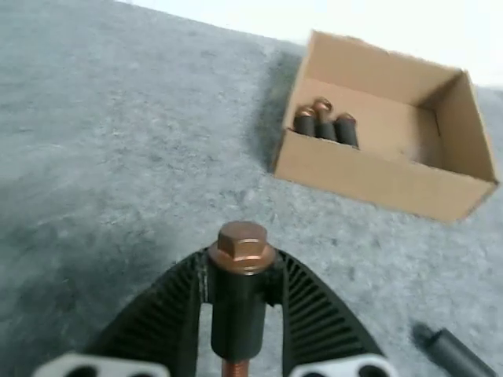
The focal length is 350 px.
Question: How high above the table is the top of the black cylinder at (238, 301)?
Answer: The top of the black cylinder at (238, 301) is 10.9cm above the table.

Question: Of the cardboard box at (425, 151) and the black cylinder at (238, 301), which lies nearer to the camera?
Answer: Between the cardboard box at (425, 151) and the black cylinder at (238, 301), the one that comes first in depth is the black cylinder.

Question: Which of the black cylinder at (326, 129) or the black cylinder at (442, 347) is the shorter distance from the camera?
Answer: Comparing how far the black cylinder at (326, 129) and the black cylinder at (442, 347) are from the camera, the nearer is the black cylinder at (442, 347).

